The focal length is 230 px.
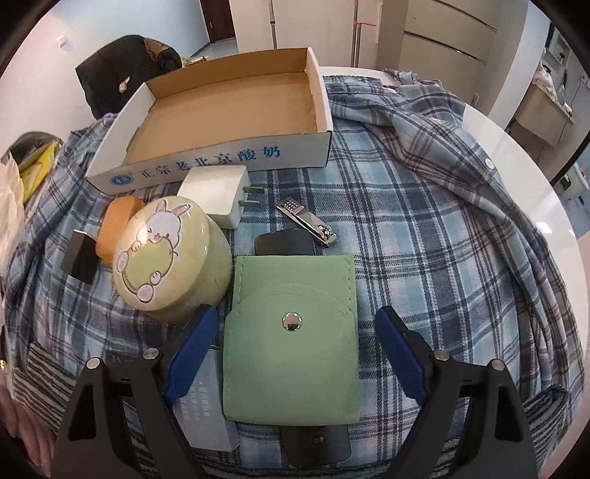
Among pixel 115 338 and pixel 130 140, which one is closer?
pixel 115 338

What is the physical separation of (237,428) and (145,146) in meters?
0.288

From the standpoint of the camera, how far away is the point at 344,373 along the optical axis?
0.094 m

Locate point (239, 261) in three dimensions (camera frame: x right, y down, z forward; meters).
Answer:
(-0.030, 0.008, 0.123)

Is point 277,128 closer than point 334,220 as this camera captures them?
No

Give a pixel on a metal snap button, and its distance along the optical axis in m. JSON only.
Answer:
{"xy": [291, 324], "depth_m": 0.105}

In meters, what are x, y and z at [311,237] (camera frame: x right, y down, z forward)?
(0.011, -0.006, 0.145)

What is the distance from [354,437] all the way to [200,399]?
9.3 cm

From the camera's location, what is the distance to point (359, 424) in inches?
3.98

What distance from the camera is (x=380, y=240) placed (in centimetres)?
15.0

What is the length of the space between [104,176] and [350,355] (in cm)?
24.7

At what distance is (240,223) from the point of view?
161mm

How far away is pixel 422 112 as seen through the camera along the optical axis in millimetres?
207

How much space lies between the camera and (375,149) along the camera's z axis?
0.187 metres

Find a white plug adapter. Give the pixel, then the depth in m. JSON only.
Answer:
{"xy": [217, 193], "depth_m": 0.147}

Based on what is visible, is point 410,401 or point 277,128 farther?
point 277,128

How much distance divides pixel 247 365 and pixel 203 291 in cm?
4.3

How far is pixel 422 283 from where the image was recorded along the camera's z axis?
13.6cm

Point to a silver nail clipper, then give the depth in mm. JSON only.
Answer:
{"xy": [308, 223], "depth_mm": 149}

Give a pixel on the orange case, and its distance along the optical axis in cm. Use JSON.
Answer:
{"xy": [117, 221], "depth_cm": 14.8}

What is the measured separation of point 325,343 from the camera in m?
0.101

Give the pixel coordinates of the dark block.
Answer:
(79, 256)

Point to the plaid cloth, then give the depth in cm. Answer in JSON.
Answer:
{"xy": [424, 258], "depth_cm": 14.3}
